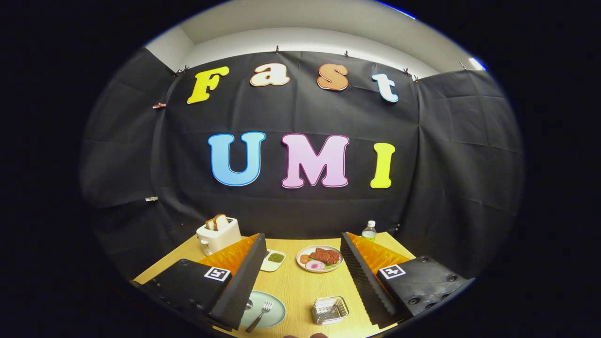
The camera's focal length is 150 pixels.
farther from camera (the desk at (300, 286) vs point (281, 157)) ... point (281, 157)
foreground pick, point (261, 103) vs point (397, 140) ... point (261, 103)
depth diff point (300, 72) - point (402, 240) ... -19.7 centimeters
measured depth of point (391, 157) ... 85.0 centimeters
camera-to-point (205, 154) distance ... 73.3 centimeters
